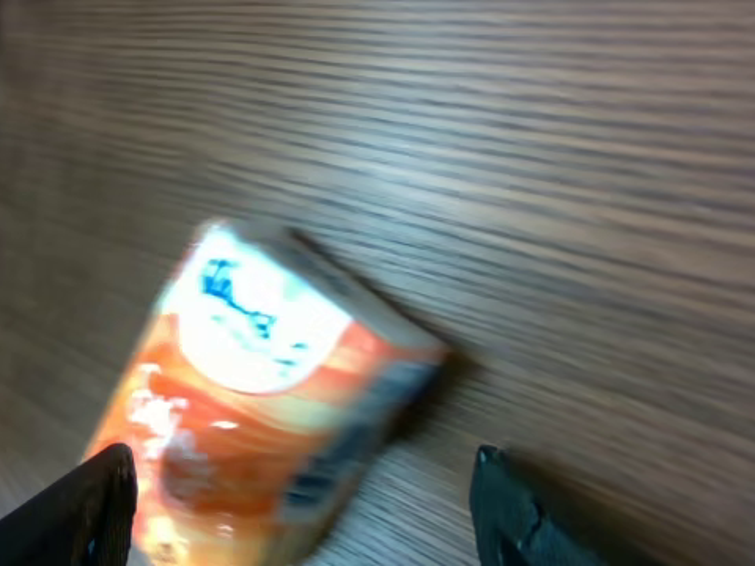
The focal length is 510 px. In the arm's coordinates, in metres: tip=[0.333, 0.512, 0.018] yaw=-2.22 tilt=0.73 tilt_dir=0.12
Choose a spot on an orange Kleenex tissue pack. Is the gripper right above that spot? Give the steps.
Orange Kleenex tissue pack: at (279, 368)
Spot straight below the gripper: (302, 469)
Error right in the image ≈ 0.000 m
Error up in the image ≈ 0.019 m
Image right, in the arm's axes = (cos(yaw), sin(yaw)) = (cos(-2.22), sin(-2.22)) = (-0.605, -0.797)
Image up, in the arm's axes = (-sin(yaw), cos(yaw)) = (0.797, -0.605)
Move = error right × image right + error up × image up = 0.000 × (-0.605, -0.797) + 0.019 × (0.797, -0.605) = (0.015, -0.011) m
Goal = tip + move = (0.333, 0.512) + (0.015, -0.011) = (0.348, 0.501) m
Length of the move = √(0.015² + (-0.011)²) = 0.019 m
Lined up (within 0.02 m)? 0.019 < 0.02, so yes
